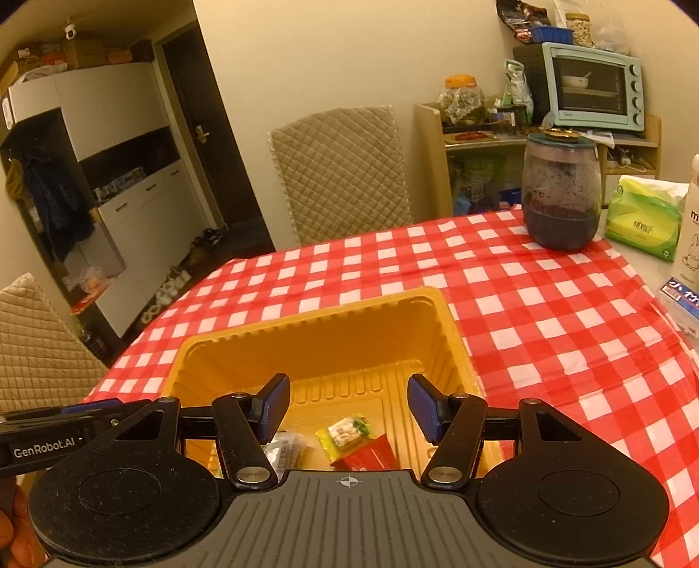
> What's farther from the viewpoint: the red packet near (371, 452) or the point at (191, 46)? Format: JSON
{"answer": "point at (191, 46)"}
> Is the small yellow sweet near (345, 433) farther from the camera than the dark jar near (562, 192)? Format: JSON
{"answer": false}
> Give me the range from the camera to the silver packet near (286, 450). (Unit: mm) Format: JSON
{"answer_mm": 246}
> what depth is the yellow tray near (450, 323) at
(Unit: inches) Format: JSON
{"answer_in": 10.0}
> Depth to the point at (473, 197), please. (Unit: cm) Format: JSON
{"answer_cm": 114.5}
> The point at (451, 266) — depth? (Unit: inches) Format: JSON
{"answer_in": 16.8}
